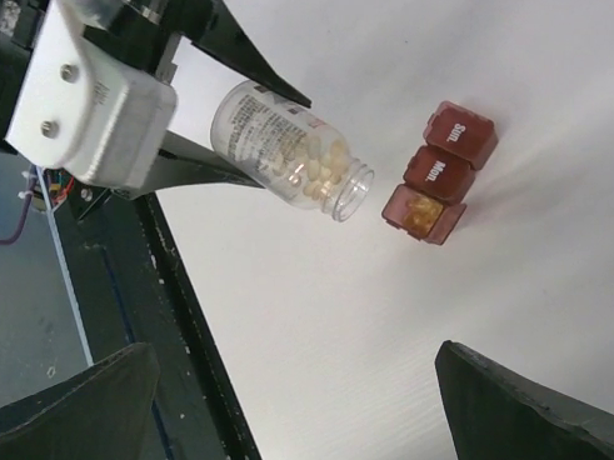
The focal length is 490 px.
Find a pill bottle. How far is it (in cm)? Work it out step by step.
Location: (266, 135)
Edge pixels: (222, 105), (361, 200)
Span in the image = sqrt((361 - 222)**2 + (200 - 105)**2) = 168 px
Actual span ~ 9.7 cm
Distance = focal length * actual span / span in the image = 490 * 9.7 / 168 = 28.3 cm
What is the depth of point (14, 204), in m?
0.638
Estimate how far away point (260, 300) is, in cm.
41.1
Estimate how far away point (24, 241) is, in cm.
61.2
